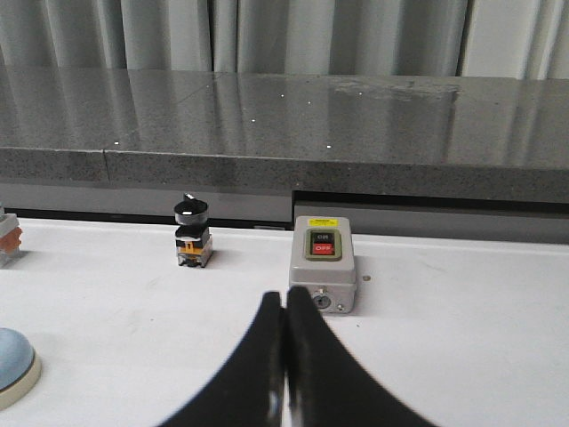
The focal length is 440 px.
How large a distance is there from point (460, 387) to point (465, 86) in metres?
0.735

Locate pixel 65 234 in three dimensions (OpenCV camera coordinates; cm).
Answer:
(-25.9, 3.7, 52.9)

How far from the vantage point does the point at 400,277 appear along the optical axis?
0.451 meters

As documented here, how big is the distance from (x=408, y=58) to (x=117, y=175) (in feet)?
2.672

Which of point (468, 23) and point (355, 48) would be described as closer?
point (468, 23)

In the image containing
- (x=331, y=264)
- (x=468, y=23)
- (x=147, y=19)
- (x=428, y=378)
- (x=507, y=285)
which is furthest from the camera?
(x=147, y=19)

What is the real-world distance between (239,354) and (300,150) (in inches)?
17.69

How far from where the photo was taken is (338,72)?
1.114 metres

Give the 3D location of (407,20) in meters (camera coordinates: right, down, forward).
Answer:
(0.296, -0.428, 1.036)

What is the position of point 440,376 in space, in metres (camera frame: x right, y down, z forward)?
(0.120, 0.131, 0.333)

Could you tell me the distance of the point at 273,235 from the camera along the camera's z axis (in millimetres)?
530

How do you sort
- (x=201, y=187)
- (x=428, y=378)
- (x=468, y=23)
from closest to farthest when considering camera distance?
1. (x=428, y=378)
2. (x=201, y=187)
3. (x=468, y=23)

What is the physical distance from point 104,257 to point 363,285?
11.04 inches

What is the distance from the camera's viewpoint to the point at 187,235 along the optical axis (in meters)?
0.446

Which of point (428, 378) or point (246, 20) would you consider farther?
point (246, 20)

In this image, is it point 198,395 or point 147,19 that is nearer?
point 198,395

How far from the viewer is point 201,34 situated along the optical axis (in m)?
1.052

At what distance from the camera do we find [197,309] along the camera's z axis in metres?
0.404

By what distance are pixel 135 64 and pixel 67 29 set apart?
0.192m

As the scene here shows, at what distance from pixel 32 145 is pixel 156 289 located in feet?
0.834

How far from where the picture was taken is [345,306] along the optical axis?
0.392 m

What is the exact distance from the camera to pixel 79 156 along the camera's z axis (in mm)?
516

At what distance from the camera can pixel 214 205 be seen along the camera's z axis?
1.777 ft
